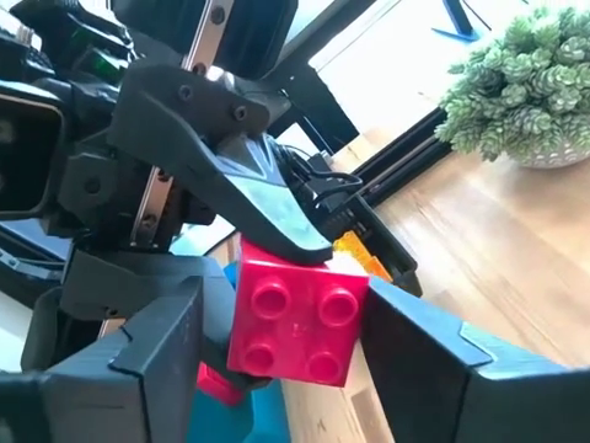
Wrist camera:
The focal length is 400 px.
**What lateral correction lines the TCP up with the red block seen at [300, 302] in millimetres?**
3 millimetres right

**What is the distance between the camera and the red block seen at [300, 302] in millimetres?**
97 millimetres

